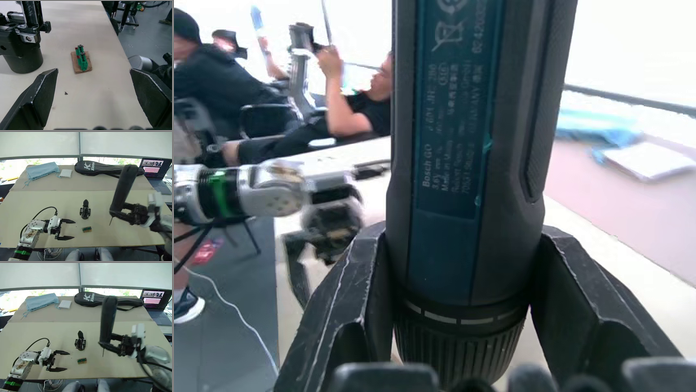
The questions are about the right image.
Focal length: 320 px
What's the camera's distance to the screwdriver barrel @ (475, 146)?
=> The camera is 0.060 m from the screwdriver barrel @ (475, 146).
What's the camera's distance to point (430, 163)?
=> The camera is 0.062 m from point (430, 163).
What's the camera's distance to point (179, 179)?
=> The camera is 0.324 m from point (179, 179).
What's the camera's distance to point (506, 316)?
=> The camera is 0.075 m from point (506, 316).
